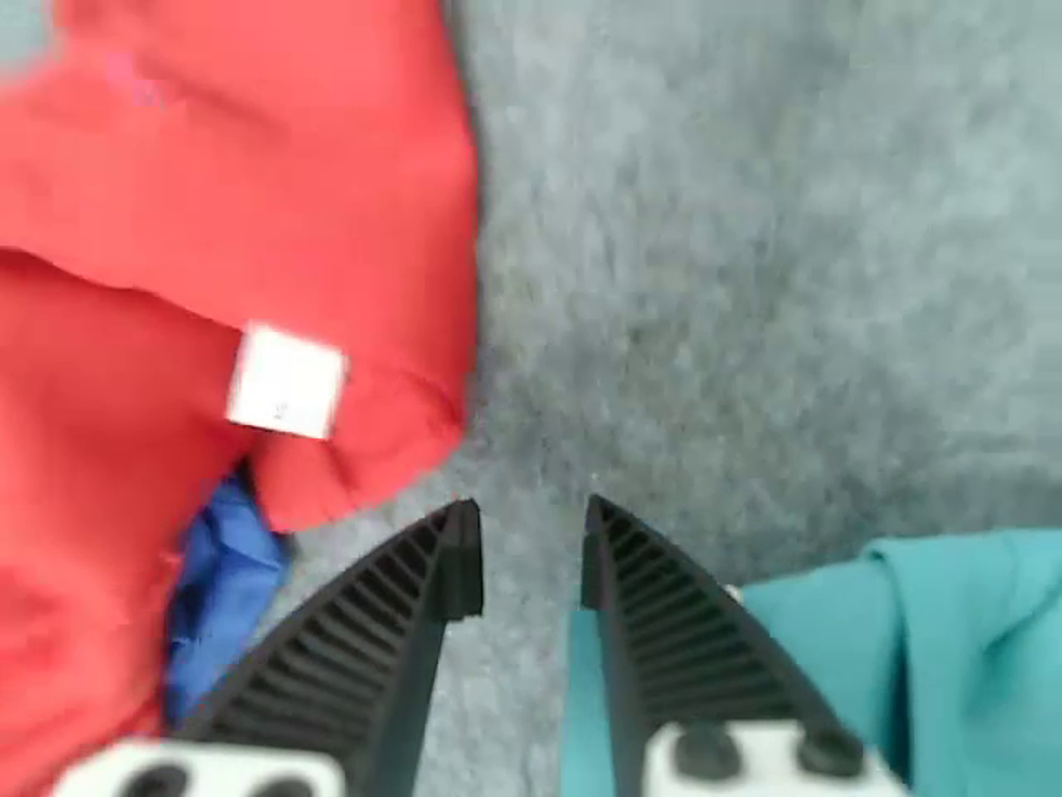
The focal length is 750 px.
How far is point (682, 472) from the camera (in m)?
0.15
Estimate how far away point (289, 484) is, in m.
0.16
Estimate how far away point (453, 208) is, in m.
0.16
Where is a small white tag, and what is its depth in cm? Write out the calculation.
Location: (286, 382)
Edges: (275, 431), (297, 337)
Apparent size = √((297 - 275)² + (431 - 337)²) = 97 px
True size ≈ 2.0 cm
Distance from the camera = focal length × true size / apparent size = 750 × 2.0 / 97 = 15.5 cm
